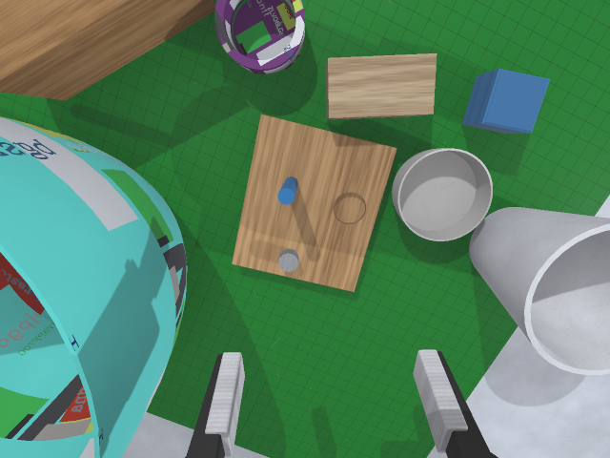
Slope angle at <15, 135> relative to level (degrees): 86
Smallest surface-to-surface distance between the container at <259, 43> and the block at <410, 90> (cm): 1.8
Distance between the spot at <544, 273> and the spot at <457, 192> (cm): 8.7
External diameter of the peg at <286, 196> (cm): 0.9
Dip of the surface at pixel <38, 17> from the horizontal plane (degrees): 0
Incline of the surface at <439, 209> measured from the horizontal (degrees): 0
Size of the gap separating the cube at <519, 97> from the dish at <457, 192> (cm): 1.7
